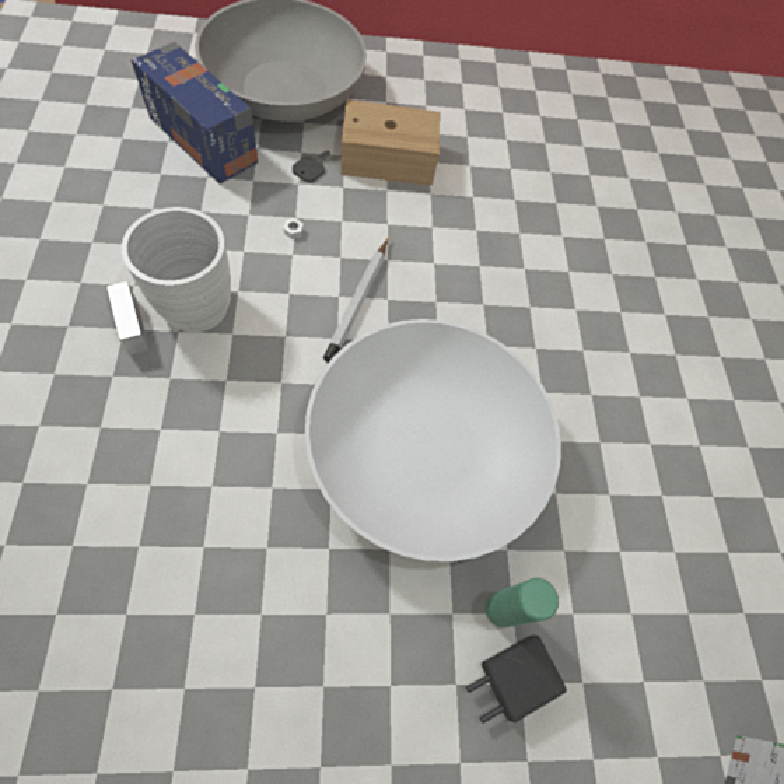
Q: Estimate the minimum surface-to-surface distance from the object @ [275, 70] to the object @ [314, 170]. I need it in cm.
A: 3
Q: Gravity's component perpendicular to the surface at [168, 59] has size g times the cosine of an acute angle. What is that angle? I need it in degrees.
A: 0
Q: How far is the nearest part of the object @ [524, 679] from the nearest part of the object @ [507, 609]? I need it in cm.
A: 1
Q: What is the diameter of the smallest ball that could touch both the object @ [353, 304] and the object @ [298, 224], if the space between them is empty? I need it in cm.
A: 7
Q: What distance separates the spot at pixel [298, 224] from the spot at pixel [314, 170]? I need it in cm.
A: 8
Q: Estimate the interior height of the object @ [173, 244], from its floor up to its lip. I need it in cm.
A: 8
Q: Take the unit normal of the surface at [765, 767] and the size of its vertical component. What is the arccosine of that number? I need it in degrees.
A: 90
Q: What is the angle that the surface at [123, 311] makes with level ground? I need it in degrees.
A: 0
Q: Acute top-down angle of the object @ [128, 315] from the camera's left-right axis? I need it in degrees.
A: 68
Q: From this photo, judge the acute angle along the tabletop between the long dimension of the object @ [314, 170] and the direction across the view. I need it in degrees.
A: 54
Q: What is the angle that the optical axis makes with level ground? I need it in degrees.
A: 64
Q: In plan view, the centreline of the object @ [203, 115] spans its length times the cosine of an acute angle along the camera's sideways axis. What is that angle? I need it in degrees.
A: 46
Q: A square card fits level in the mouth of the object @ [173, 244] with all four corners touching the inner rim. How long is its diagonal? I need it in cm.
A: 6
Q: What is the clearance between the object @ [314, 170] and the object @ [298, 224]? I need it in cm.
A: 6
